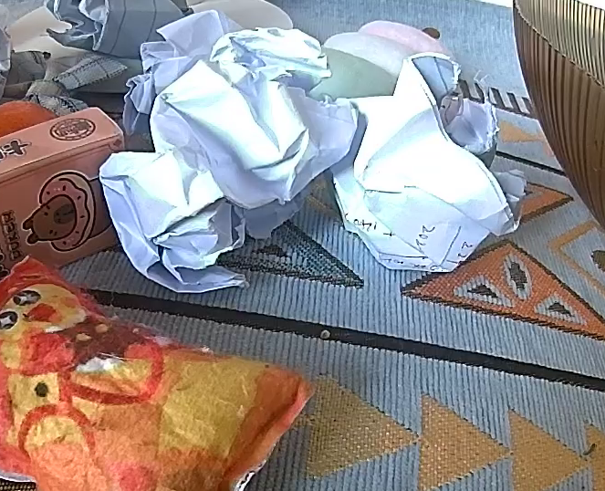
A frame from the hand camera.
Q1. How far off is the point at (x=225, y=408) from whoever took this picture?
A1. 9.0 centimeters.

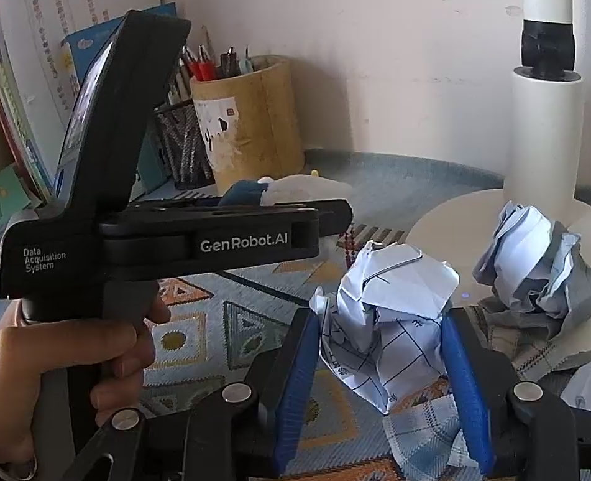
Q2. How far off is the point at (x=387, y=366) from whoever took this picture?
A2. 11.9 centimeters.

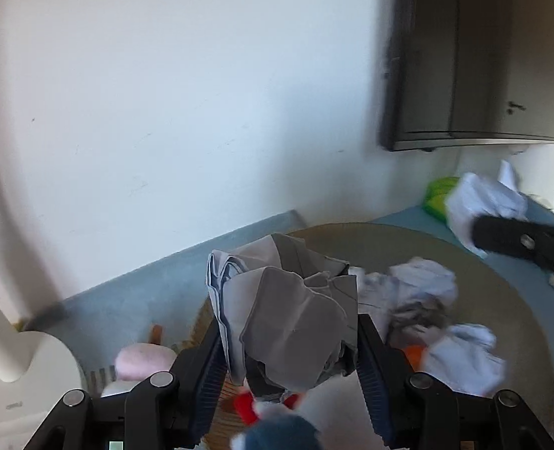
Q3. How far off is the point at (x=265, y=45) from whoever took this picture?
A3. 23.0 centimeters.

